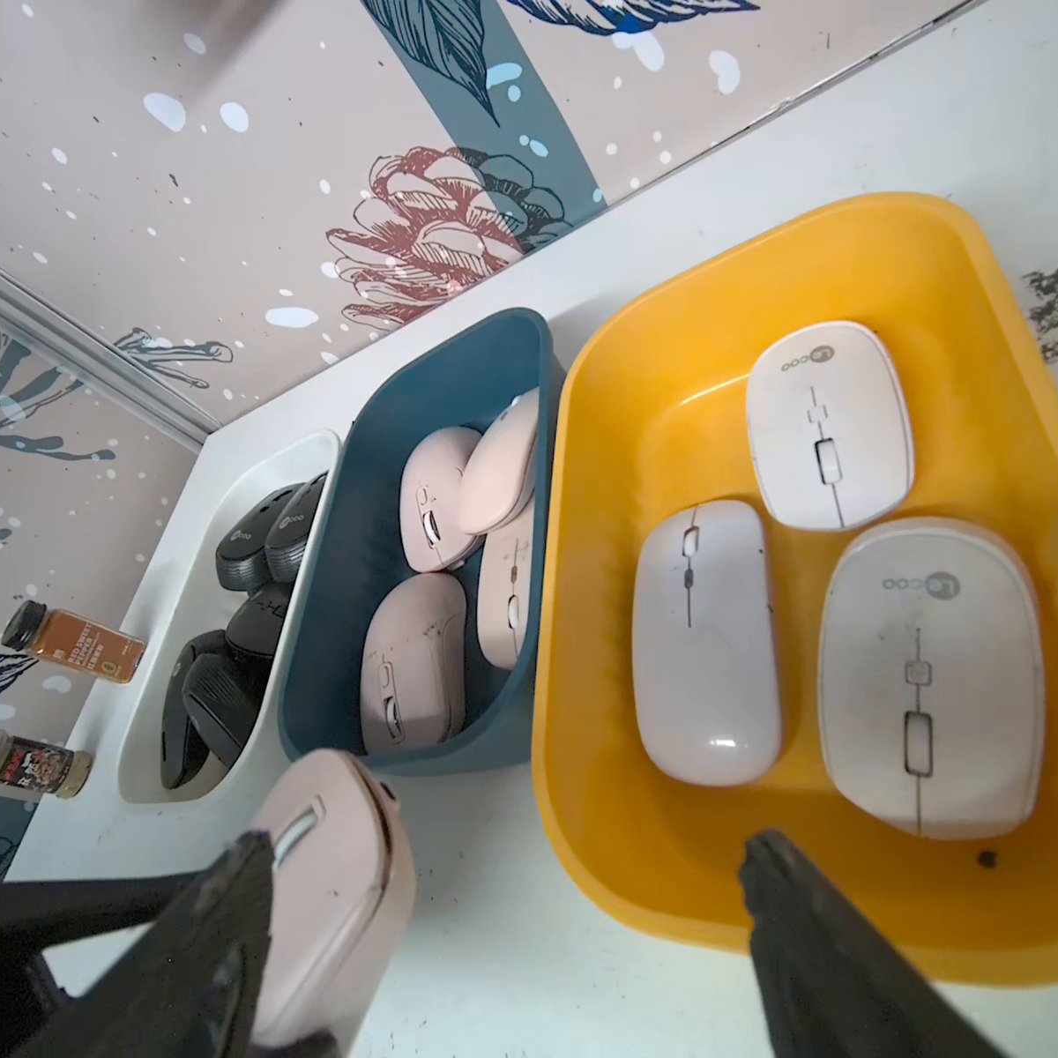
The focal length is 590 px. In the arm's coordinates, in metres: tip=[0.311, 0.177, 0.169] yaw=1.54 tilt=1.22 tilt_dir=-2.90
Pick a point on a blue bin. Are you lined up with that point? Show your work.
Blue bin: pixel (493, 361)
Going straight down, the gripper lands at: (721, 925)
Offset right in the image ~ -0.087 m
Offset up in the image ~ 0.288 m
Image right, in the arm's axes = (cos(yaw), sin(yaw)) = (cos(1.54), sin(1.54)) = (0.031, 1.000)
Image up, in the arm's axes = (-sin(yaw), cos(yaw)) = (-1.000, 0.031)
Move = offset right * image right + offset up * image up = -0.087 * (0.031, 1.000) + 0.288 * (-1.000, 0.031) = (-0.291, -0.078) m
New position = tip + move = (0.311, 0.177) + (-0.291, -0.078) = (0.020, 0.099) m
Length of the move = sqrt((-0.291)**2 + (-0.078)**2) = 0.301 m
Lined up (within 0.02 m)? 0.301 >= 0.02, so no
